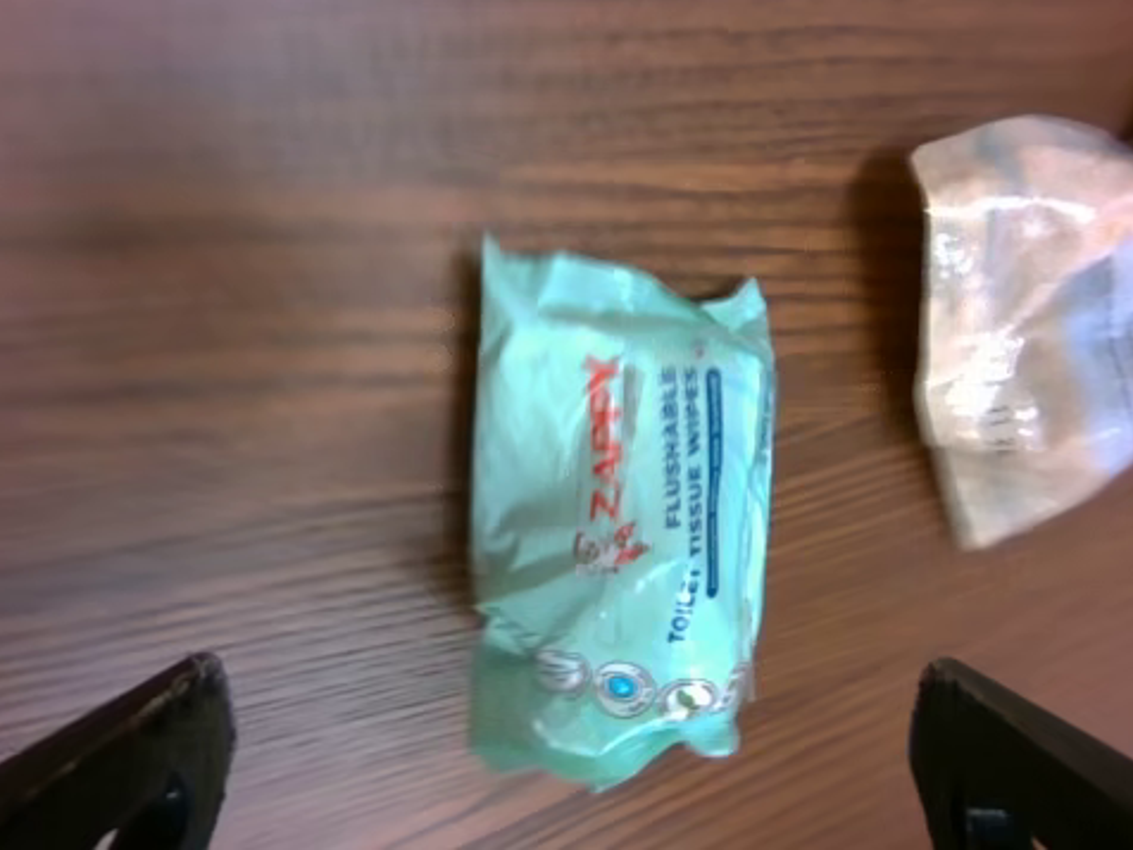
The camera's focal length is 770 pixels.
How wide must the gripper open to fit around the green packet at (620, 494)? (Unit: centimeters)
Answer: About 6.8 centimeters.
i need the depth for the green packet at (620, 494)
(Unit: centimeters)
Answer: It's 16.0 centimeters away.
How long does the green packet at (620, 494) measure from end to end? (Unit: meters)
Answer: I'd put the green packet at (620, 494) at 0.115 meters.
